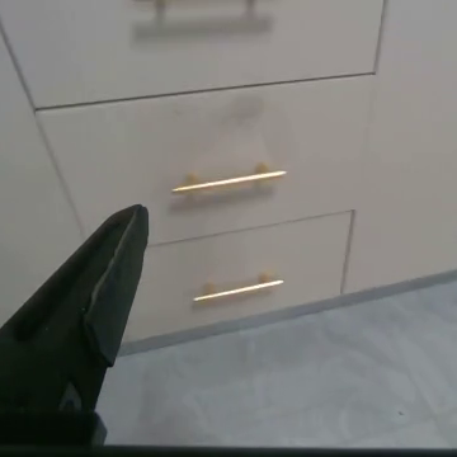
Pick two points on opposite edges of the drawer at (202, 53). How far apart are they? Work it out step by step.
Real span ≈ 40.5 cm
Endpoints: (14, 53), (375, 53)
Span in the image = 375 - 14 = 361 px
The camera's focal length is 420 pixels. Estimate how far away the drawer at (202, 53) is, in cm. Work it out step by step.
Distance = focal length · real span / span in the image = 420 · 40.5 / 361 = 47.1 cm
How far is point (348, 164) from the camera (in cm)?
63.6
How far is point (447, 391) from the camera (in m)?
0.709
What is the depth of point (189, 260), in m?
0.675
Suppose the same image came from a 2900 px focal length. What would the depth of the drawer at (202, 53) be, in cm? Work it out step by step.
Distance = focal length · real span / span in the image = 2900 · 40.5 / 361 = 325.3 cm
